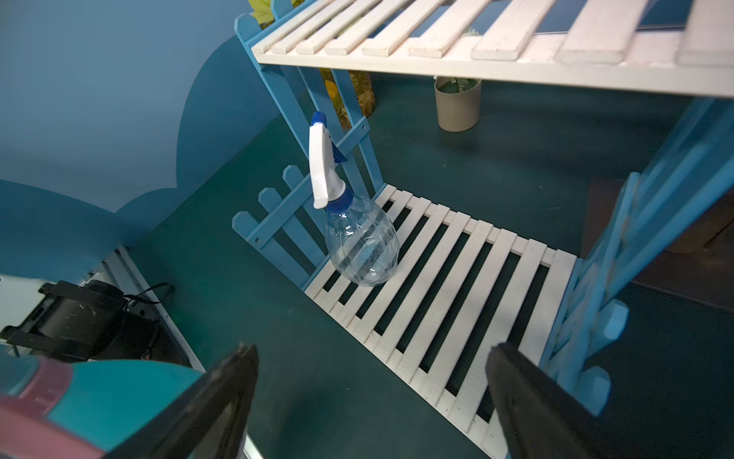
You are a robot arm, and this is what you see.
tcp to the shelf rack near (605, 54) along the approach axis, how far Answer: 40 millimeters
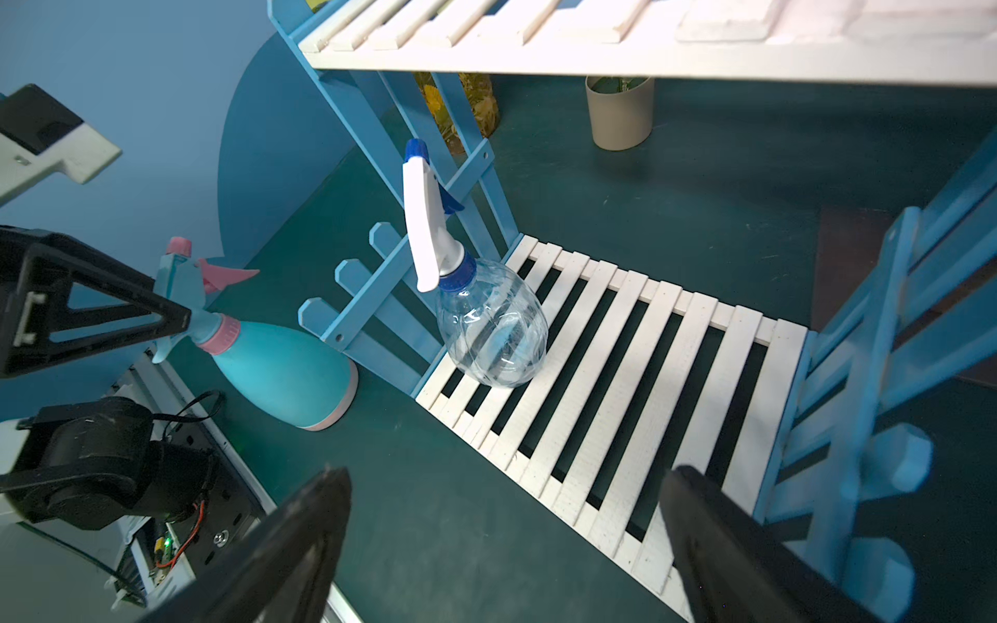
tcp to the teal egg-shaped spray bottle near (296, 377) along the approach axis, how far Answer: 215 millimeters
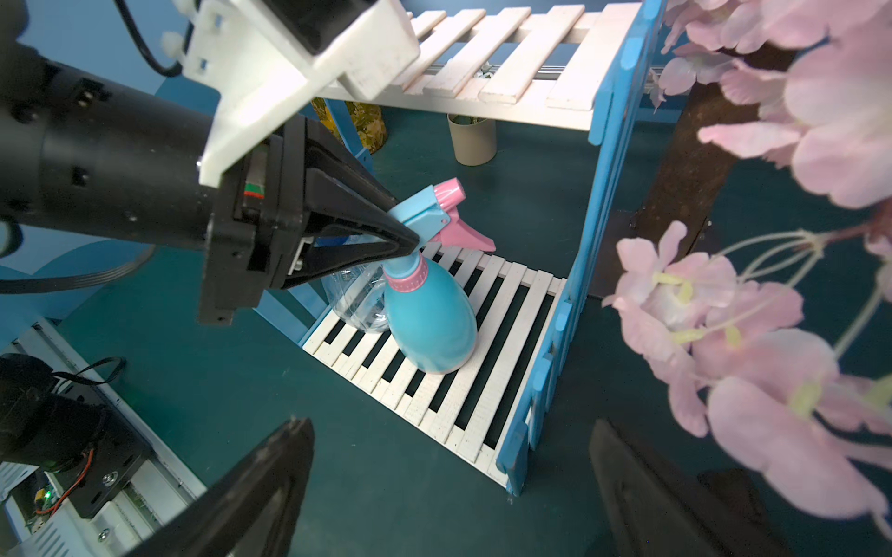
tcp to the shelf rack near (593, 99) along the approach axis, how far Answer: 84 millimeters
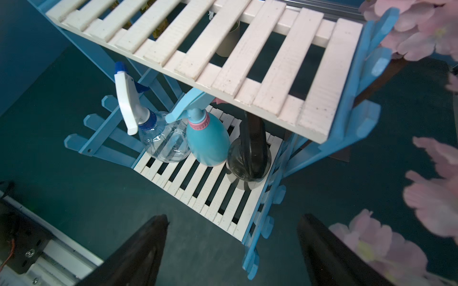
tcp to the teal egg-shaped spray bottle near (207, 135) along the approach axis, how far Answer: 181 millimeters
